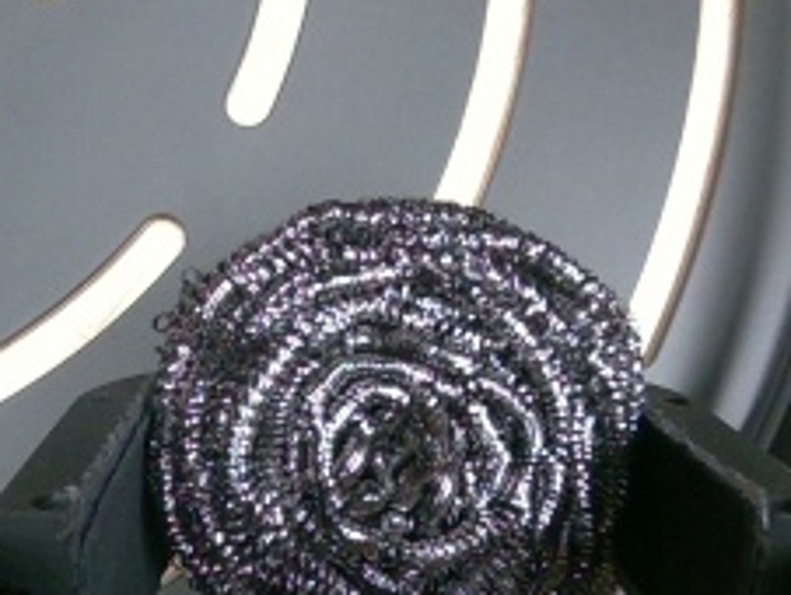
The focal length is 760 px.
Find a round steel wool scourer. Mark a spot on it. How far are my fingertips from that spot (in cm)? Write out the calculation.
Where the fingertips would meet: pixel (376, 432), depth ≈ 11.4 cm
Round steel wool scourer: pixel (400, 376), depth ≈ 7.2 cm
Ahead = object depth − fingertip depth = 7.2 − 11.4 = -4.2 cm
Right of the fingertips ≈ -0.1 cm
Down from the fingertips ≈ -0.8 cm
Straight-line distance = √(ahead² + right² + down²) = √((-4.2)² + (-0.1)² + (-0.8)²) = 4.3 cm
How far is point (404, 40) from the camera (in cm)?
13.7
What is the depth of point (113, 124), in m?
0.132
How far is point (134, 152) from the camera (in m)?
0.132
